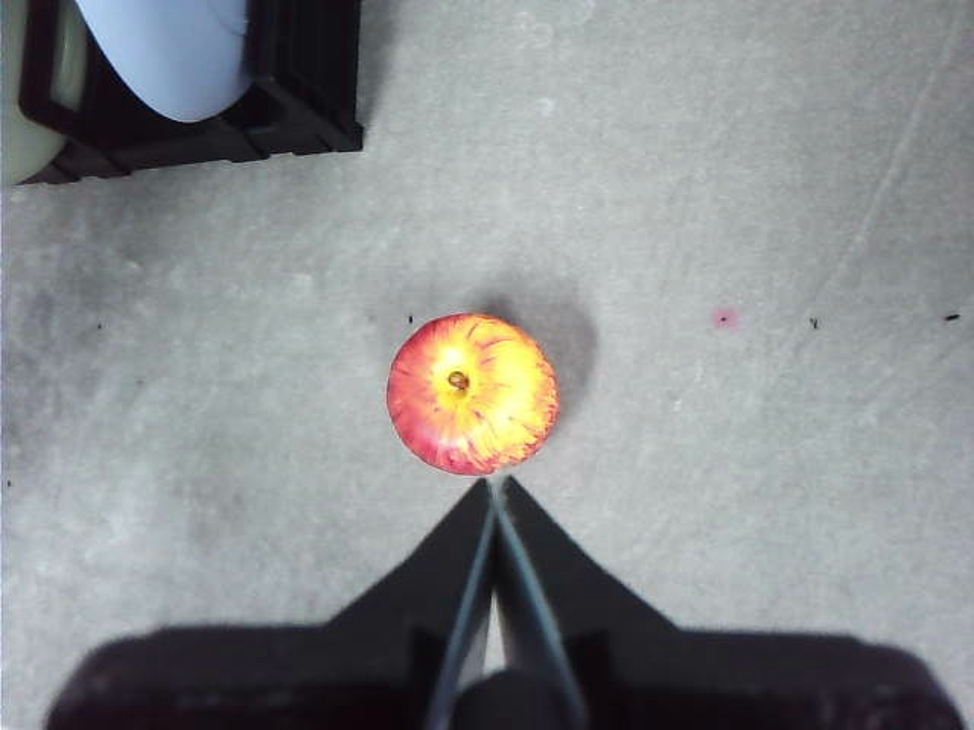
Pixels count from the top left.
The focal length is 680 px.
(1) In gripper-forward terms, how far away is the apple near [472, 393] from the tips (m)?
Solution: 0.152 m
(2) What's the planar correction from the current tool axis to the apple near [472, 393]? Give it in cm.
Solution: 1.1 cm left / 4.5 cm down
